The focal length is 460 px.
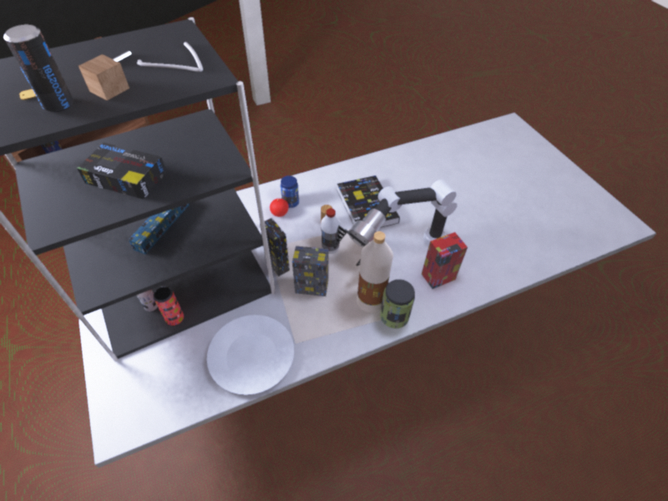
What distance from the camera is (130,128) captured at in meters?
2.176

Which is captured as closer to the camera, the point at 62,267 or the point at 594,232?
the point at 594,232

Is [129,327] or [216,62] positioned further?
[129,327]

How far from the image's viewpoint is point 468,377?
200.3 centimetres

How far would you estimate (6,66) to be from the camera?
36.01 inches

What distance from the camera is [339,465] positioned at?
1.768 metres

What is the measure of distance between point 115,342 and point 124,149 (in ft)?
1.912

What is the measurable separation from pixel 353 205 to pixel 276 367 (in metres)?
0.659

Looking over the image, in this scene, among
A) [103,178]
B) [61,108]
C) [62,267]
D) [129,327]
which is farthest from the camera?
[62,267]

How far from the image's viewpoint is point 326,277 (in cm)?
136.7

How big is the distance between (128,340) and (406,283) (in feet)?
2.688

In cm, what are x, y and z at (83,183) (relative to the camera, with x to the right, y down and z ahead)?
(-57.4, -15.4, 104.7)

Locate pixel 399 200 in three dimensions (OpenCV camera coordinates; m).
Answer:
(0.206, -0.156, 1.435)

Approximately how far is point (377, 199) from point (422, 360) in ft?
2.666

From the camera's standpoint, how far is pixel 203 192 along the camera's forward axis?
103.3 cm

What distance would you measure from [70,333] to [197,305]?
1.094 metres

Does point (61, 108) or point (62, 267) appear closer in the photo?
point (61, 108)

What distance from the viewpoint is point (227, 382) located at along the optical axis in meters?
1.246

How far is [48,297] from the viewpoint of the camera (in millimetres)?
2235

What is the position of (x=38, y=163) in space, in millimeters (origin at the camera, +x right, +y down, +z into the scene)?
(-704, -208, 1089)

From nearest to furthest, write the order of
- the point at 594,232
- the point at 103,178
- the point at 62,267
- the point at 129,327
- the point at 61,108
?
the point at 61,108 → the point at 103,178 → the point at 129,327 → the point at 594,232 → the point at 62,267

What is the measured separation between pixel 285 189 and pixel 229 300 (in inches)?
17.57

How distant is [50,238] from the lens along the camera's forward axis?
3.090 ft
